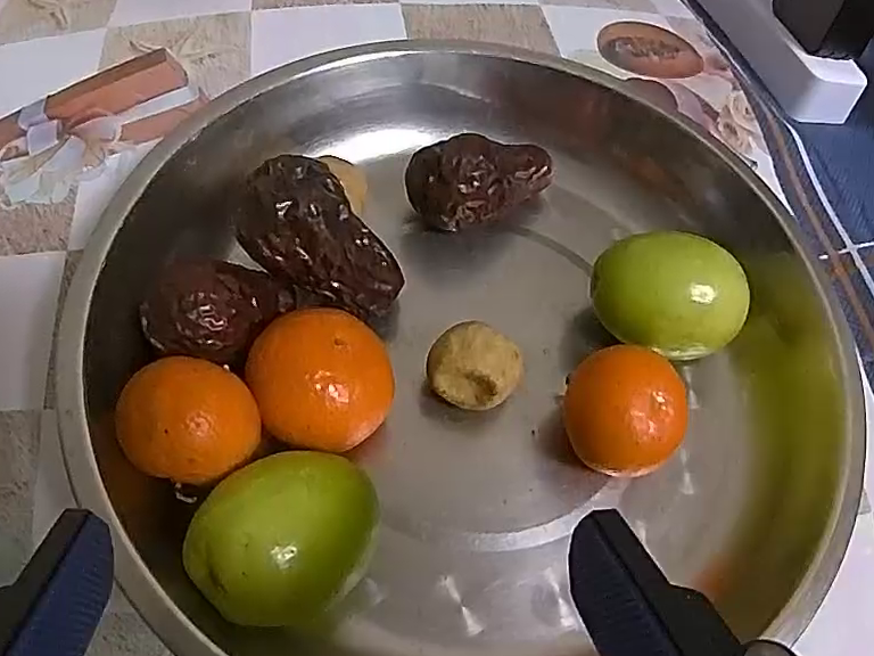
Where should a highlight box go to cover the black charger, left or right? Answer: right
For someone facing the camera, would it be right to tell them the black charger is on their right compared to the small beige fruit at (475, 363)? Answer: no
